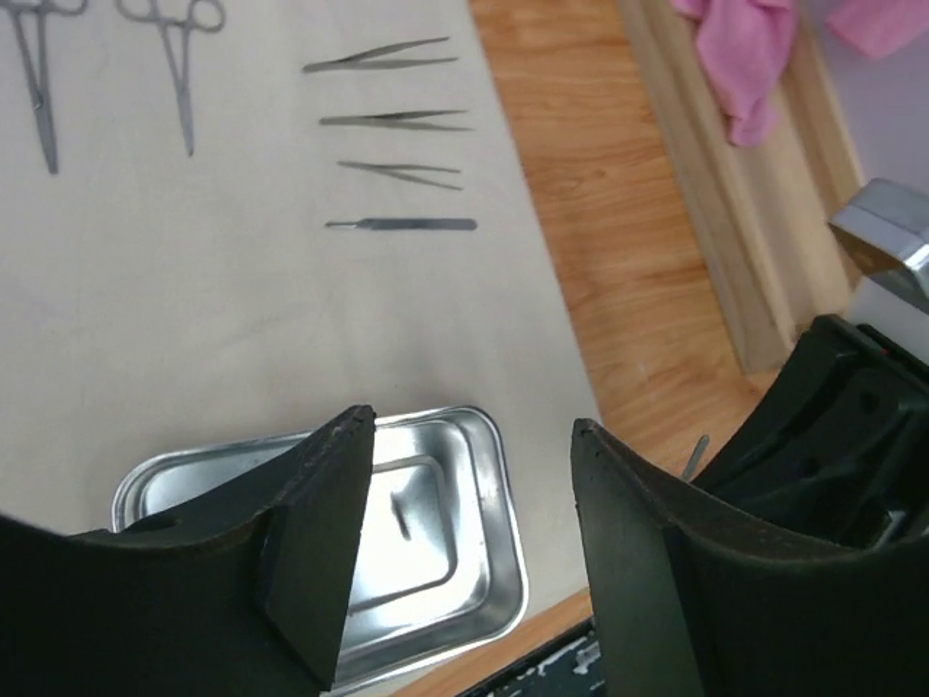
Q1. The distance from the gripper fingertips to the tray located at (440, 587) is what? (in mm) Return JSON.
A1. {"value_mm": 303}

